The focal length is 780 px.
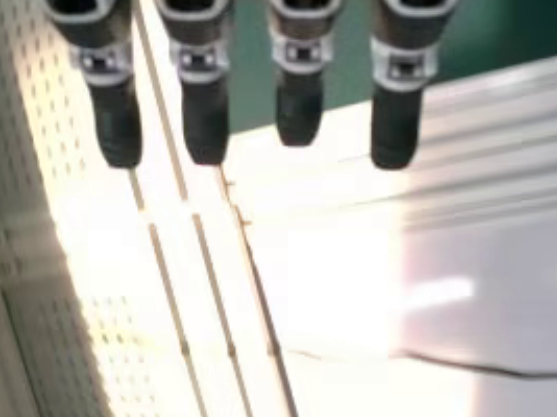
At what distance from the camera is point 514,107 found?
1.895 ft

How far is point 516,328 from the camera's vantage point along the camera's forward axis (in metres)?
0.61

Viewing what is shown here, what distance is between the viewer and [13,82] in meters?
0.79

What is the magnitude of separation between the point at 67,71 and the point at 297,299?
31.9 cm

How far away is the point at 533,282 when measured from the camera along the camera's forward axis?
59.8cm

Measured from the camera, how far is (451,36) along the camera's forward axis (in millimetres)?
589

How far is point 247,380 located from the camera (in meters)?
0.73

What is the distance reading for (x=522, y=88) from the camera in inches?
22.48

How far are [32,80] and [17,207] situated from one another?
147mm

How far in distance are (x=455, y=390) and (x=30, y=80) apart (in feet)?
1.71

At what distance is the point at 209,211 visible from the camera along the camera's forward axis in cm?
71.2

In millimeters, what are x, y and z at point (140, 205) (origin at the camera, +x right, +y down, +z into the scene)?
(-132, -3, 742)

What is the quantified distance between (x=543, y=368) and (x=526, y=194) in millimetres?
143

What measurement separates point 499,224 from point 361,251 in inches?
4.83

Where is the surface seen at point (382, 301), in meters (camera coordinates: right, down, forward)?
(0.091, 0.081, 0.666)

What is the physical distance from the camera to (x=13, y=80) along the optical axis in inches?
31.18

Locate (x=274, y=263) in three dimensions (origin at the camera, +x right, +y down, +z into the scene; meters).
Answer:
(-0.003, 0.051, 0.708)

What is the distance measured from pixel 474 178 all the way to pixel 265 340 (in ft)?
0.82
